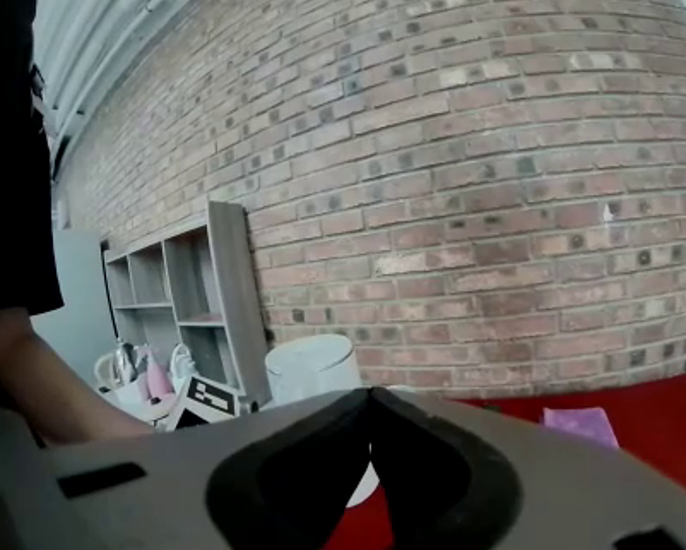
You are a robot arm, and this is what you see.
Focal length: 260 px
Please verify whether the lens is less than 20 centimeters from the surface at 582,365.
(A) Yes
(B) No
(B)
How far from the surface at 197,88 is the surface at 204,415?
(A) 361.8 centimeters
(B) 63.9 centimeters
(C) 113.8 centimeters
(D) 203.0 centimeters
(C)
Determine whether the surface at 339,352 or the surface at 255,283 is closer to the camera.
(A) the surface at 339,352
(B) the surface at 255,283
(A)
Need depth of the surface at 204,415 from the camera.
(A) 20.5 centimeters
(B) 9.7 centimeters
(A)
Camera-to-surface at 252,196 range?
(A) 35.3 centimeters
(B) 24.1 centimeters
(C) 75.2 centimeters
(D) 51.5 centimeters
(C)
